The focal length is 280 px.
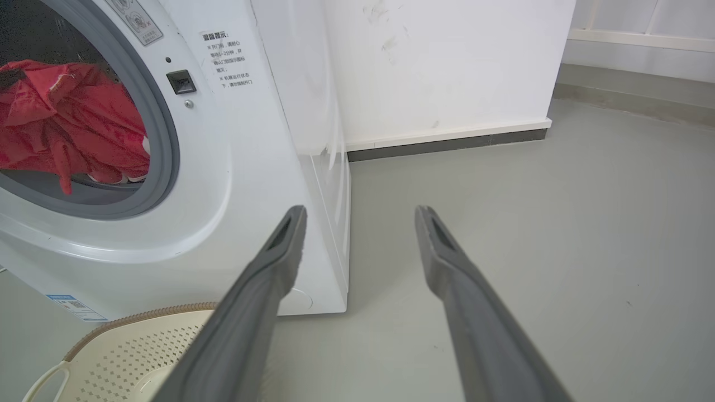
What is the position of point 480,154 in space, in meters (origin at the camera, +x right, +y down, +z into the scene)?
(0.424, -0.148, 0.944)

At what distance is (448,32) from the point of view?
29.92 inches

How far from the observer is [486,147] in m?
0.971

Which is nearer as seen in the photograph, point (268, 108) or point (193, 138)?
point (268, 108)

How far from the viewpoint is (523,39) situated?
76.7cm

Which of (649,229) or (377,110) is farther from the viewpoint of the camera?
(377,110)

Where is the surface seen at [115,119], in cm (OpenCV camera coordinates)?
(-32.8, -10.7, 36.7)

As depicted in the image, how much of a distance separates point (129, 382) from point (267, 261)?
2.177 feet

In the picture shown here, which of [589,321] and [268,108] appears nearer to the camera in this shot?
[268,108]

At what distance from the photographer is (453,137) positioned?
3.092ft

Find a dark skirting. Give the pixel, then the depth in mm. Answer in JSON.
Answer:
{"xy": [447, 146], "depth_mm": 979}

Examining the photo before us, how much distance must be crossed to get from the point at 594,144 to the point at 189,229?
1.161m

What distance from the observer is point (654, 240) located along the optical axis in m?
0.591

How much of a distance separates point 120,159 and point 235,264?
236mm

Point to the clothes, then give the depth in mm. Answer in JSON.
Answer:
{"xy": [67, 118], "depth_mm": 347}

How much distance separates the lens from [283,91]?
29.1 centimetres

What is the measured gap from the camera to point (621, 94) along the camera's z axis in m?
1.042

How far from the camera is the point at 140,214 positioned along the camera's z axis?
40.7 centimetres

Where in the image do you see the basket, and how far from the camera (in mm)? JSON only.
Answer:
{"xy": [112, 347], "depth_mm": 466}

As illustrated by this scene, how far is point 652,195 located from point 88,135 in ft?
3.943
